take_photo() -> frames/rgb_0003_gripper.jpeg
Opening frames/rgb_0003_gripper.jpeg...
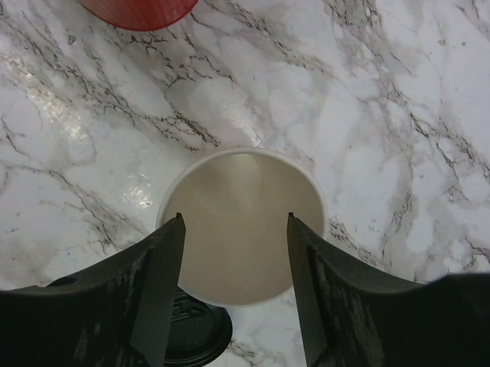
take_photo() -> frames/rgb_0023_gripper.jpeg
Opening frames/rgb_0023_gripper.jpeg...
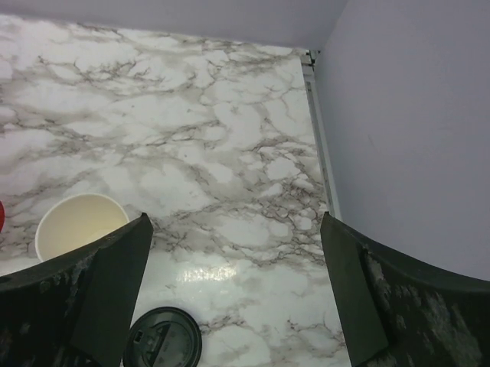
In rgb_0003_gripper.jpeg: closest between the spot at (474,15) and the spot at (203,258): spot at (203,258)
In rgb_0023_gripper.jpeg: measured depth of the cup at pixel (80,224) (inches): 13.4
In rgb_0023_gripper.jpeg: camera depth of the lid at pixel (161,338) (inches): 14.5
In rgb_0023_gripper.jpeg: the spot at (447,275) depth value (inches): 3.1
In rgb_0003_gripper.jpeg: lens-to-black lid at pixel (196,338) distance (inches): 11.4
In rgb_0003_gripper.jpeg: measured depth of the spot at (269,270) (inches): 7.1
